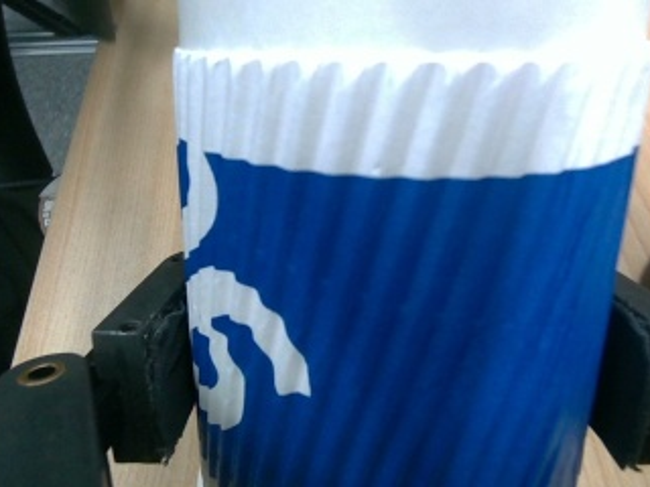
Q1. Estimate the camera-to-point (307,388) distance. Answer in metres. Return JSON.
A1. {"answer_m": 0.056}

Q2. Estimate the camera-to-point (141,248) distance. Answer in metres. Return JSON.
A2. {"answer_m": 0.179}

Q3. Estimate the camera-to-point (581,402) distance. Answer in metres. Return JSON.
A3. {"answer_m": 0.062}

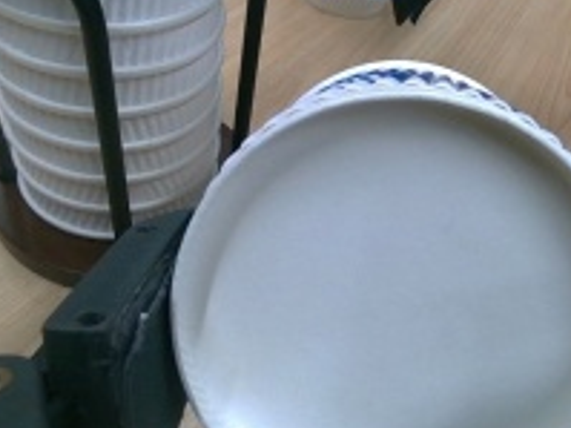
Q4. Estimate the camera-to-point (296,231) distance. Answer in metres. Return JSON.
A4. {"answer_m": 0.078}

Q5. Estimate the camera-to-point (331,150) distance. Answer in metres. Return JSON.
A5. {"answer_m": 0.075}

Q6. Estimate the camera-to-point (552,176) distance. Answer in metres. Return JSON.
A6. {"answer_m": 0.072}

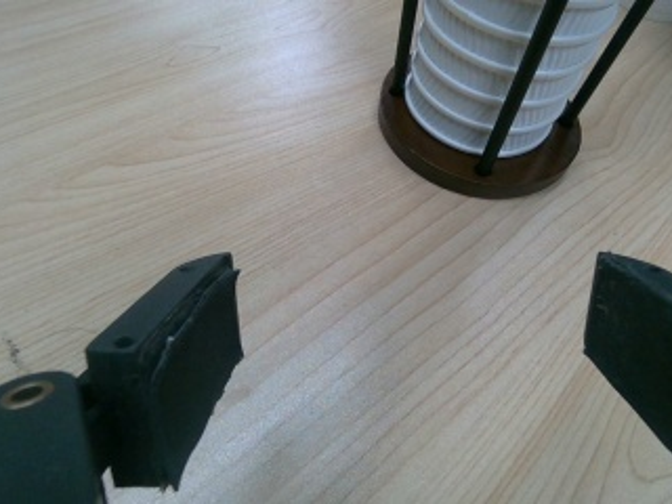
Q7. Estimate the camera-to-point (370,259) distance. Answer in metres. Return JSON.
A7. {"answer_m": 0.191}

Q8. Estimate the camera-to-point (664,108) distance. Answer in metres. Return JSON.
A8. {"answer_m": 0.263}

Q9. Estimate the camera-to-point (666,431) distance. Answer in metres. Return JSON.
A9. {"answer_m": 0.073}

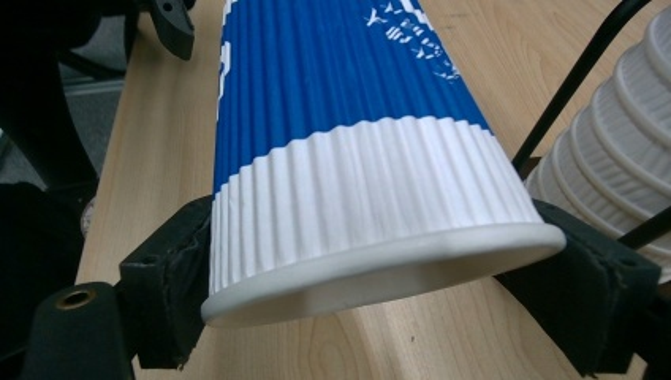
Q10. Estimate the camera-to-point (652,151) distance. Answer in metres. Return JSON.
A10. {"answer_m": 0.114}

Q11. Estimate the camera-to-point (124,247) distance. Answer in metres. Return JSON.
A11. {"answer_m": 0.196}

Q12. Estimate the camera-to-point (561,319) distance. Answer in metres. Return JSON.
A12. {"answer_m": 0.070}

